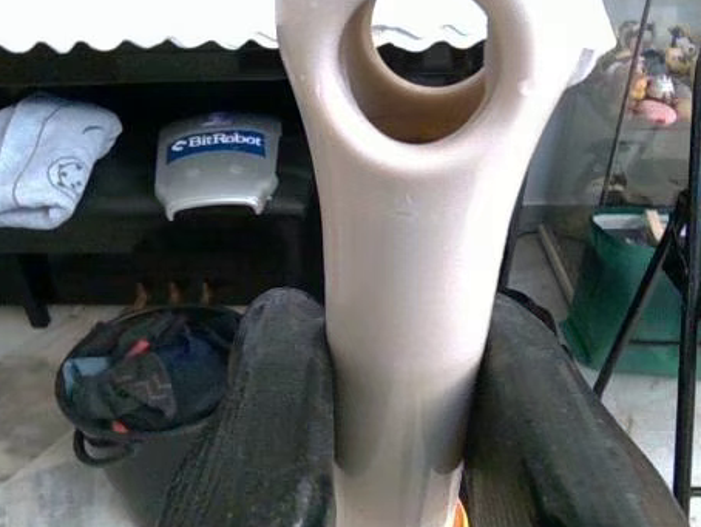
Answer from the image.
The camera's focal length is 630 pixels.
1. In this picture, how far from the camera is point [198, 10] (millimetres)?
778
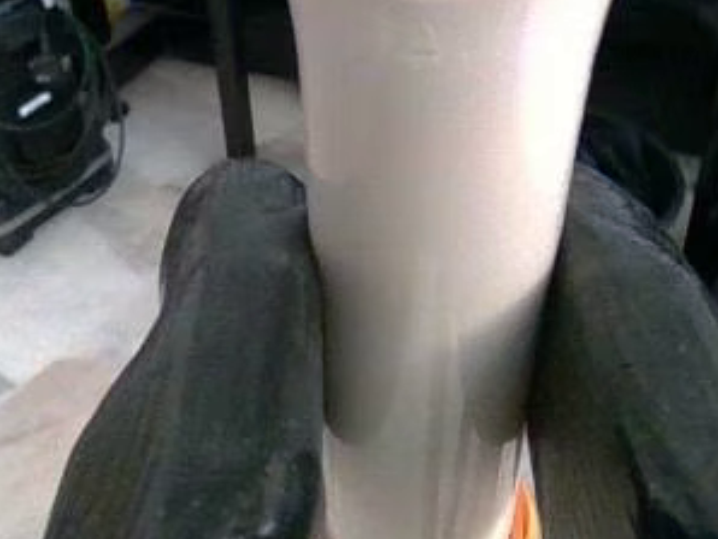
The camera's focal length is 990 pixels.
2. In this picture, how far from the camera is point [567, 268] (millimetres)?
81
